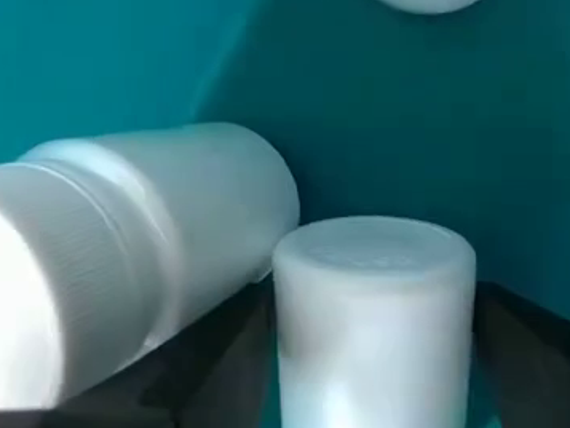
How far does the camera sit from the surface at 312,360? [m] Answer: 0.092 meters
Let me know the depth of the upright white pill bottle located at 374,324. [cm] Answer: 8.6 centimeters
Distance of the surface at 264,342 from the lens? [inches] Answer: 3.8 inches
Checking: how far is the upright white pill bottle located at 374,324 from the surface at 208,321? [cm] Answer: 2.7 centimeters
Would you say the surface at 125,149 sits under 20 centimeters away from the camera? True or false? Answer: true
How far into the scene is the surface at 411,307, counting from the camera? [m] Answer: 0.085 meters
